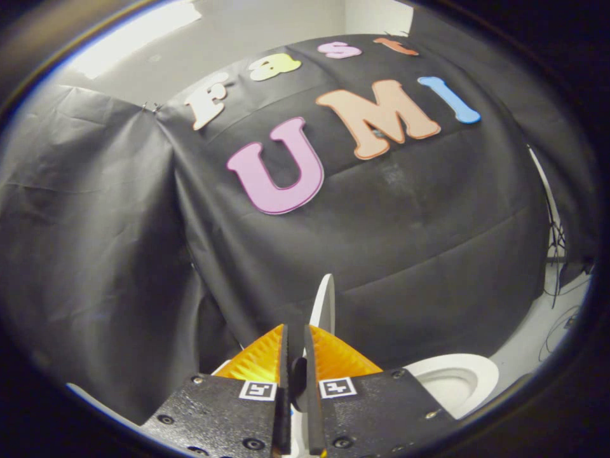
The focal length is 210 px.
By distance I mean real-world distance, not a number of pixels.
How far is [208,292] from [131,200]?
0.438 m

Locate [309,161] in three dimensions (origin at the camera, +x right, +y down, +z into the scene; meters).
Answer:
(0.013, -0.236, 0.598)

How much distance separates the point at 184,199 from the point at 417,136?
0.867m

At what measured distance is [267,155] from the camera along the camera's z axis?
64.1 cm

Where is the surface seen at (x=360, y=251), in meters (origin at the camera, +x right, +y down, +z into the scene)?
(0.152, 0.070, 0.543)

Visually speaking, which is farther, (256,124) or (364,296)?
(256,124)

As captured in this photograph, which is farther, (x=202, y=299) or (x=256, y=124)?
(x=256, y=124)

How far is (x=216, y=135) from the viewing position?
2.357 ft

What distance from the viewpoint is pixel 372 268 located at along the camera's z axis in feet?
1.739

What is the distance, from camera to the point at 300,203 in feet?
1.966

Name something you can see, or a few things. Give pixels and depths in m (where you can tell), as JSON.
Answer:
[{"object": "black cloth wall", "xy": [427, 254], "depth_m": 0.489}, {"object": "toilet bowl", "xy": [462, 375]}]

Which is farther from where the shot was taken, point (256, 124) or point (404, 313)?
point (256, 124)

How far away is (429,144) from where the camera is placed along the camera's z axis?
0.497 m

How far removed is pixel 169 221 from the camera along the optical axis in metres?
0.595

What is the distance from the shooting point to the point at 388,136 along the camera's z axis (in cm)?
53.3

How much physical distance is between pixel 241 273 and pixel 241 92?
2.974ft

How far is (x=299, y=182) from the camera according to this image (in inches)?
23.76

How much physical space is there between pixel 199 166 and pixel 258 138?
28.5 cm
